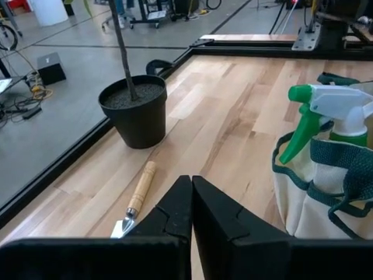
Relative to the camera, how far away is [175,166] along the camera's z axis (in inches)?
16.19

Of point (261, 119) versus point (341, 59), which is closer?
point (261, 119)

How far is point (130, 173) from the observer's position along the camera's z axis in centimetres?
41.3

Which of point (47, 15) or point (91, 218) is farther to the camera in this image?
point (47, 15)

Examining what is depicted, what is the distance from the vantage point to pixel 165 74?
67.1cm

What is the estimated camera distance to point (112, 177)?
41.0 cm

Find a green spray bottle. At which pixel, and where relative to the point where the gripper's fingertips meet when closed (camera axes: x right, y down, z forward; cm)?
(325, 109), offset (11.0, -4.5, 10.1)

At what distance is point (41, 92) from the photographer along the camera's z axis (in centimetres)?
285.6

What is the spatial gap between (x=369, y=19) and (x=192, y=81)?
0.369 metres

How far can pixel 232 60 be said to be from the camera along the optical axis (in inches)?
27.78

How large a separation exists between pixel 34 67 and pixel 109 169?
3532 millimetres

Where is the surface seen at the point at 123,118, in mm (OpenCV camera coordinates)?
(-103, -34, 400)

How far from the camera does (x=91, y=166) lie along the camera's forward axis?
17.23 inches

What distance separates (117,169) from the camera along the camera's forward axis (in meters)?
0.426

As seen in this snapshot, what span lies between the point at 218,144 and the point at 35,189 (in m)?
0.315

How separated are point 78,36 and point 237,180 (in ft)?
16.137

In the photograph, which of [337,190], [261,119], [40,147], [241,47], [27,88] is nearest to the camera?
[337,190]

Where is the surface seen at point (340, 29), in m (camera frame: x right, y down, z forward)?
(0.348, -0.252, 0.597)
